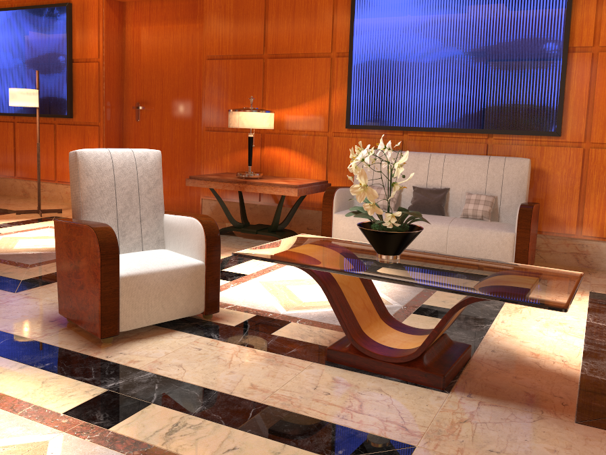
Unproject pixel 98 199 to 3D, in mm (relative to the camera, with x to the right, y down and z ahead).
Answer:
(-1144, -157, 3345)

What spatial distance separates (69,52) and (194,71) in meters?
1.73

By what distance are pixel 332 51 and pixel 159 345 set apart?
3.92m

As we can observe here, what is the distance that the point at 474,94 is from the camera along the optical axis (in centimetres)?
537

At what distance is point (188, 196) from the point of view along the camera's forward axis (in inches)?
295

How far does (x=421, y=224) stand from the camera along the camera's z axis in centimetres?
507

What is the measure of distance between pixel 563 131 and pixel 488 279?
3.03m

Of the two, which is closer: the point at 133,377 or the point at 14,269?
the point at 133,377

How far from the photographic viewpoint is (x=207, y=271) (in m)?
3.41

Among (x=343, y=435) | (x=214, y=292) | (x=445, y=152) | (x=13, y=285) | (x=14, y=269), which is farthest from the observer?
(x=445, y=152)

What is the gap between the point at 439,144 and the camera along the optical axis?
5625 mm

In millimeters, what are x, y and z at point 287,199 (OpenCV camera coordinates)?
(-164, -303, 6440)

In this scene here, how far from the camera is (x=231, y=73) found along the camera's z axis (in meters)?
6.55

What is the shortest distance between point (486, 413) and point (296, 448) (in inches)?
32.8

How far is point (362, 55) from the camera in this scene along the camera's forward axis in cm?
579

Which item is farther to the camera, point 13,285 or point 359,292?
point 13,285

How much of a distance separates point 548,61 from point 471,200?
4.46 feet

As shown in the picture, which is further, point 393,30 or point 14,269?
point 393,30

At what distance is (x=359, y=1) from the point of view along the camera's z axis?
5729 millimetres

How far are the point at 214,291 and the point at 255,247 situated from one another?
479mm

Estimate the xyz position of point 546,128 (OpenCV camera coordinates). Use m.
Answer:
(2.11, -0.86, 5.14)

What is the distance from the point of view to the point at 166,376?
2720 mm

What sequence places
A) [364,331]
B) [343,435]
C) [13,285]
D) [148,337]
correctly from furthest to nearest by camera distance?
[13,285], [148,337], [364,331], [343,435]
